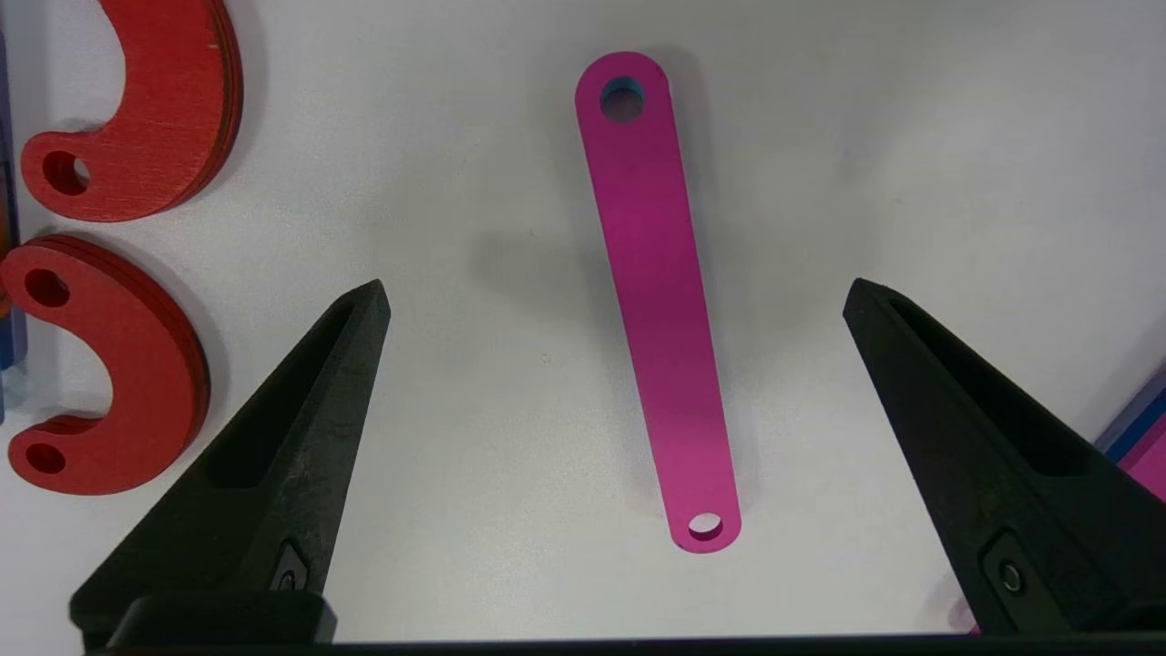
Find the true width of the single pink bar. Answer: 2.0 cm, roughly.
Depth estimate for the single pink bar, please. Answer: That's 14.1 cm.
